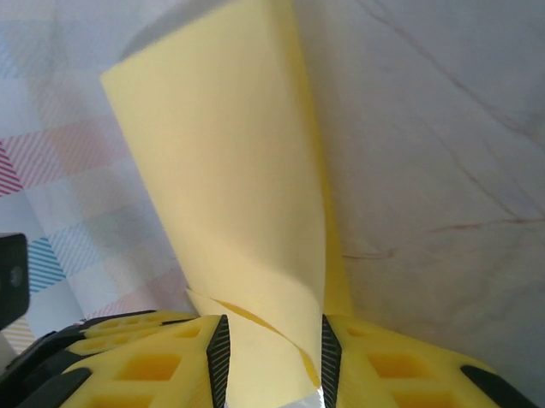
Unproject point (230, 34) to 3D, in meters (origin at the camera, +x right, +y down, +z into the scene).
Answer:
(-0.010, -0.043, 0.084)

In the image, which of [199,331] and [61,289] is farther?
[61,289]

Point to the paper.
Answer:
(230, 169)

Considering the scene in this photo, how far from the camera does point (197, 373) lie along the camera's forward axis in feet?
0.21

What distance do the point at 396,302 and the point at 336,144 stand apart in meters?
0.04

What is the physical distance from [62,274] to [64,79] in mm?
527

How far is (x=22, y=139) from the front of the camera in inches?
14.00

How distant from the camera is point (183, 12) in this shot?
0.10 m

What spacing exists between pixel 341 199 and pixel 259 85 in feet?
0.12

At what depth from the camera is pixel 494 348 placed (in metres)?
0.07

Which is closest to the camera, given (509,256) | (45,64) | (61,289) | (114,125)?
(509,256)

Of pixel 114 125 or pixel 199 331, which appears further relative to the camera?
pixel 114 125

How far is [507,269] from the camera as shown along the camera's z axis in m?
0.06

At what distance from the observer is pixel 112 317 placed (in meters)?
0.19

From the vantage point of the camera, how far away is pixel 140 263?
0.720 feet

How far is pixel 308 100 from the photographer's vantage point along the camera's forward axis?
7.8 cm

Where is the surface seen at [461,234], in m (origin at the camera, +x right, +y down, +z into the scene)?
(0.037, 0.006, 0.065)

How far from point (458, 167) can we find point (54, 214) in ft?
1.46
